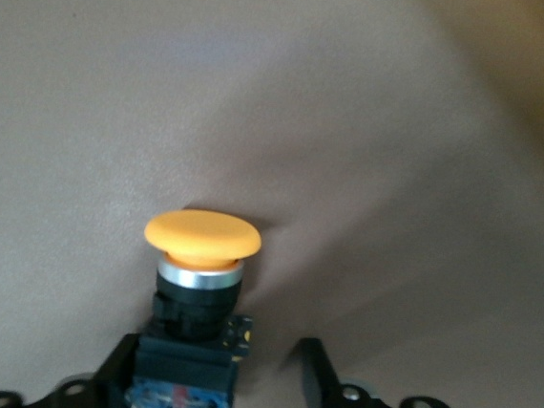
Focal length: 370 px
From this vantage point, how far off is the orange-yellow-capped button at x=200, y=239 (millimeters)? 115 millimeters.
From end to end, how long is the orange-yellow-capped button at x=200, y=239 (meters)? 0.037 meters, roughly.
